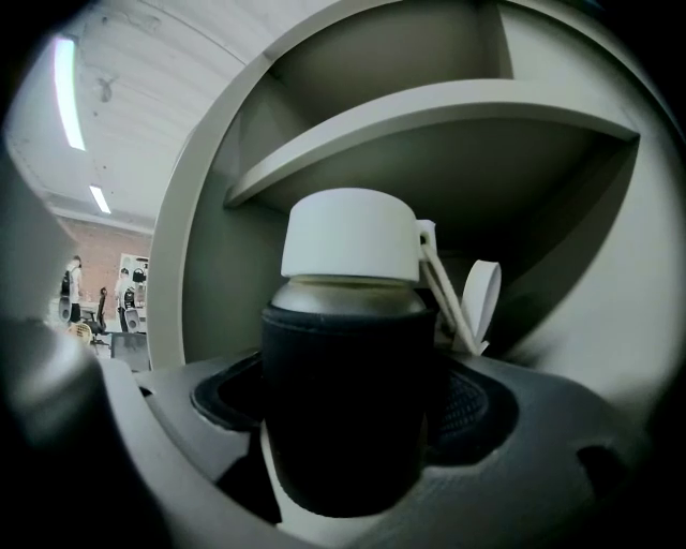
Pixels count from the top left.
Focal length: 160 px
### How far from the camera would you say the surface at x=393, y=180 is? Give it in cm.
approximately 10.5 centimetres

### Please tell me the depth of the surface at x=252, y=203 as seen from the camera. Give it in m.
approximately 0.156 metres

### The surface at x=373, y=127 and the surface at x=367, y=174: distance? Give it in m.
approximately 0.038 metres

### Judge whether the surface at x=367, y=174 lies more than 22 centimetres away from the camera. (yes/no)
no

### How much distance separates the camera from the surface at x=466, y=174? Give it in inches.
approximately 3.3 inches

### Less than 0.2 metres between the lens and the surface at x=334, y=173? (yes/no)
yes

